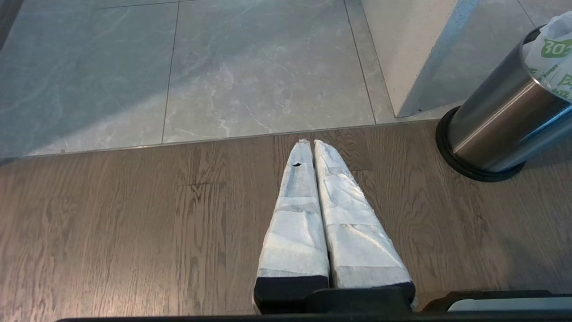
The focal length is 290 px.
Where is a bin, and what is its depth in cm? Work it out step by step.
Pixel: (511, 120)
Endpoints: (482, 83), (545, 147)
Size in the image = √((545 - 482)² + (147 - 83)²) = 90 px
Real size ≈ 18.1 cm
Distance from the camera = focal length × real size / size in the image = 290 × 18.1 / 90 = 58.3 cm
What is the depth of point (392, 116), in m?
0.83
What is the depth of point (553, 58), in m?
0.47
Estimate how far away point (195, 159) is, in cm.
79.2
